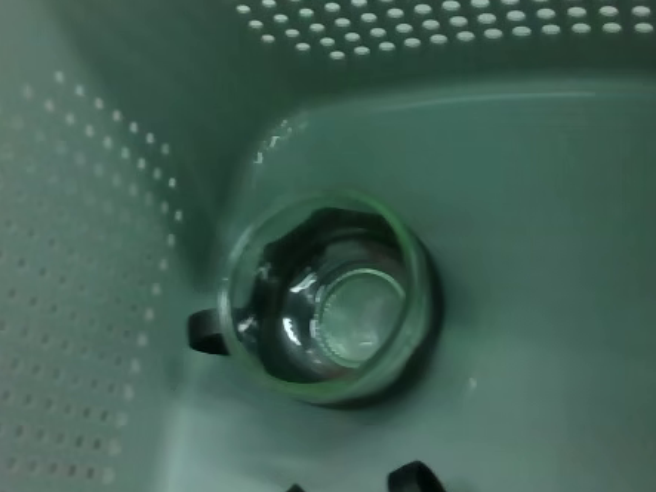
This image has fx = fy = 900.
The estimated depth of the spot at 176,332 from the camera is 356 millimeters.
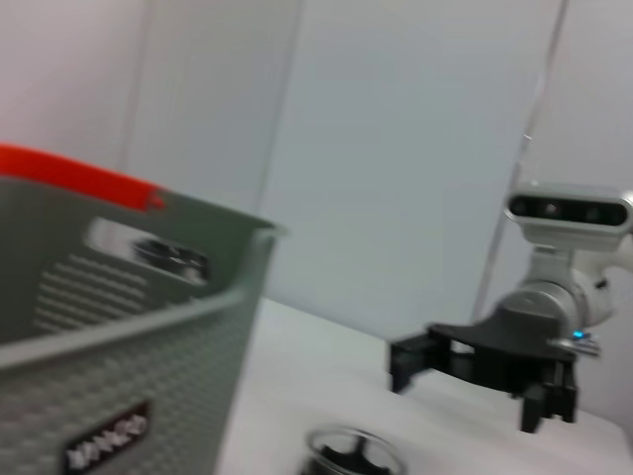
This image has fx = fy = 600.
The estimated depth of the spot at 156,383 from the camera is 292 millimeters.
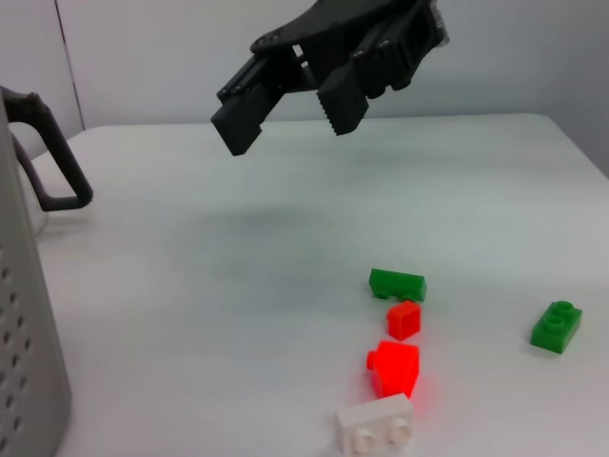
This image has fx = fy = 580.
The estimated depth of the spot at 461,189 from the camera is 499 millimeters.
